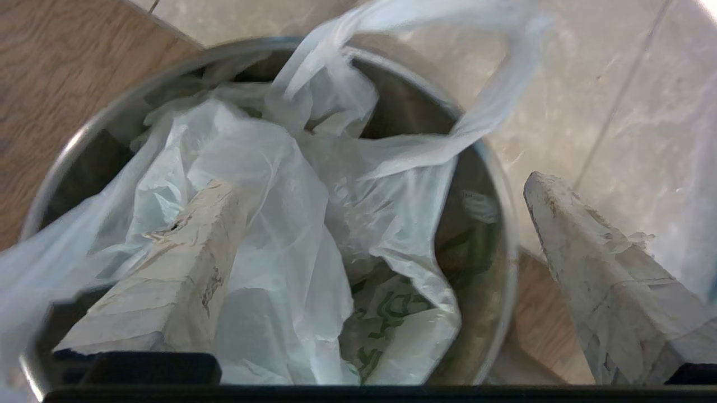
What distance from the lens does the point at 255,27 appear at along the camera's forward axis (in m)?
0.401

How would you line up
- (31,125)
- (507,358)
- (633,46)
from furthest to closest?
(633,46)
(507,358)
(31,125)

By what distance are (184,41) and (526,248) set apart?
1.727ft

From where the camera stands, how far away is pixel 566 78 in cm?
54.0

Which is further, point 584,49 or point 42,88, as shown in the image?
point 584,49

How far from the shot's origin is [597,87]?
1.838ft

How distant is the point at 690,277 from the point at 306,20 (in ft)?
2.625

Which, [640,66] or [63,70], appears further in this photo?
[640,66]

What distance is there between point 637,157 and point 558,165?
0.171 metres

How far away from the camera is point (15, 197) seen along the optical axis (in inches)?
13.68

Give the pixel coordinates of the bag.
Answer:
(291, 224)

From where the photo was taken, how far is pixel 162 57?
0.375m

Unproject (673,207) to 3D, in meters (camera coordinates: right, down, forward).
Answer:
(0.556, 0.008, 0.633)

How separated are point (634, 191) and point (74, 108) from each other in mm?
790

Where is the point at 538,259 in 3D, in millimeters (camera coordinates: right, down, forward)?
(272, 87, 549)

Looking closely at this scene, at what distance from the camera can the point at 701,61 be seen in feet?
2.063

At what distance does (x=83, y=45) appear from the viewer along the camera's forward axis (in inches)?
13.92

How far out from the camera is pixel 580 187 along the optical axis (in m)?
0.562
